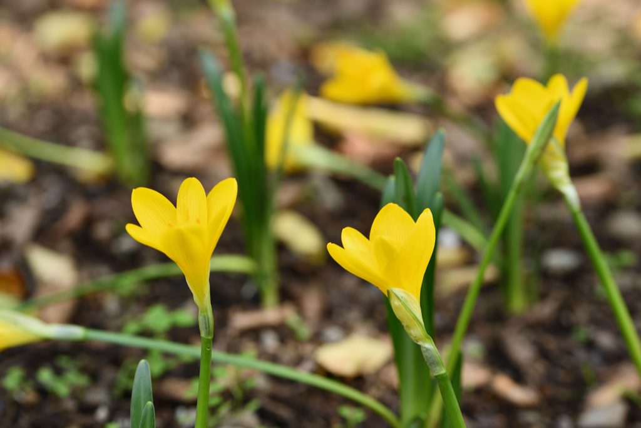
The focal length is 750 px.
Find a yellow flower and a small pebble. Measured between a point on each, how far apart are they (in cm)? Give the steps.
Yellow flower: pixel (534, 112), depth ≈ 25.0 cm
Small pebble: pixel (561, 261), depth ≈ 39.6 cm
Offset across the image ≈ 8.0 cm
Depth offset = 39.6 - 25.0 = 14.6 cm
Total distance = √(offset across the image² + depth offset²) = √(8.0² + 14.6²) = 16.6 cm
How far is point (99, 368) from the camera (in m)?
0.32
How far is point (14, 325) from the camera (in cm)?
24.0
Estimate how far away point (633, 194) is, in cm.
44.5
